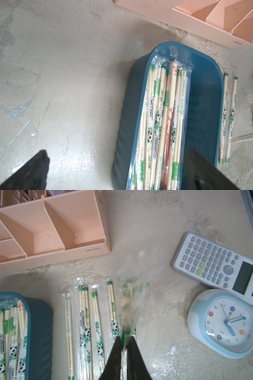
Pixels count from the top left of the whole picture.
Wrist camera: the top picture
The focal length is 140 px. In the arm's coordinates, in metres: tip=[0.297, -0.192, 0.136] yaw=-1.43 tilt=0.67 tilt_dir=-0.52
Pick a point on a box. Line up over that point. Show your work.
Box: pixel (204, 91)
Going straight down, the gripper lands at: (83, 119)
Offset right in the picture ≈ 0.209 m
Offset up in the picture ≈ 0.035 m
Picture right, in the arm's axes = (cos(yaw), sin(yaw)) = (cos(-1.43), sin(-1.43)) = (0.140, -0.990)
Picture up, in the arm's axes = (-sin(yaw), cos(yaw)) = (0.990, 0.140)
Move = offset right * picture right + offset up * picture up = 0.209 * (0.140, -0.990) + 0.035 * (0.990, 0.140) = (0.064, -0.202) m
Goal = tip + move = (0.297, -0.192) + (0.064, -0.202) = (0.361, -0.394) m
Length of the move = sqrt(0.064^2 + (-0.202)^2) = 0.212 m
Lined up before the move (within 0.02 m)? 0.212 >= 0.02, so no
